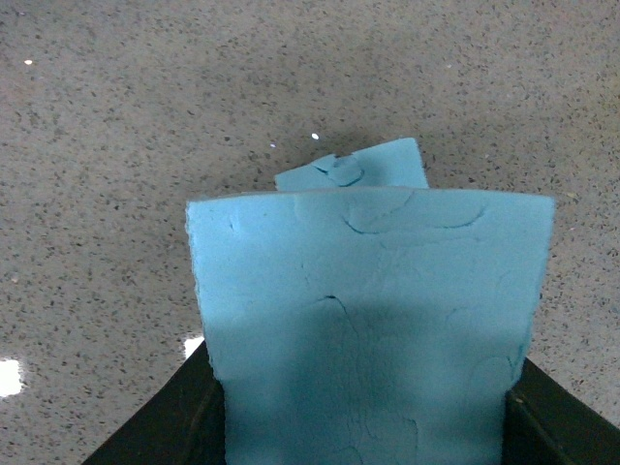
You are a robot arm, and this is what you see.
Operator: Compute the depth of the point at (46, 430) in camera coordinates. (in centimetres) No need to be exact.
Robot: 20 cm
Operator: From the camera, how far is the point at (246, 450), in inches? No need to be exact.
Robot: 3 in
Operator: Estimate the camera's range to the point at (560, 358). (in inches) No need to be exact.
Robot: 9 in
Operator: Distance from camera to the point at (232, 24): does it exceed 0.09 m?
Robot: yes
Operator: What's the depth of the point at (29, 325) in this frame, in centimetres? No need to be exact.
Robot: 20 cm
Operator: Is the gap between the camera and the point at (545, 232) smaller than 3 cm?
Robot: no
